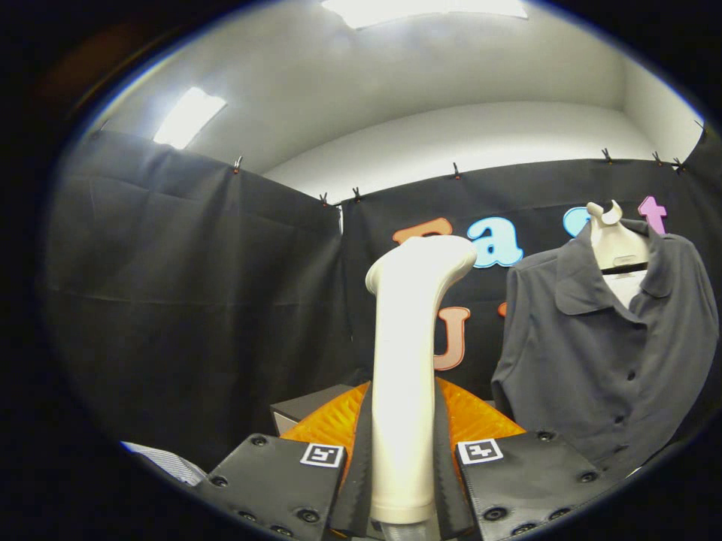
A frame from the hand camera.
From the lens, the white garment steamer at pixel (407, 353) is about 0.11 meters away.
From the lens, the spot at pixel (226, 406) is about 0.65 meters away.
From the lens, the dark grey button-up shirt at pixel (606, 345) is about 0.21 meters away.
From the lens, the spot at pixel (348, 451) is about 0.07 meters away.
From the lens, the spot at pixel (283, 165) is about 2.97 meters away.
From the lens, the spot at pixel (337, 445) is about 0.07 meters away.
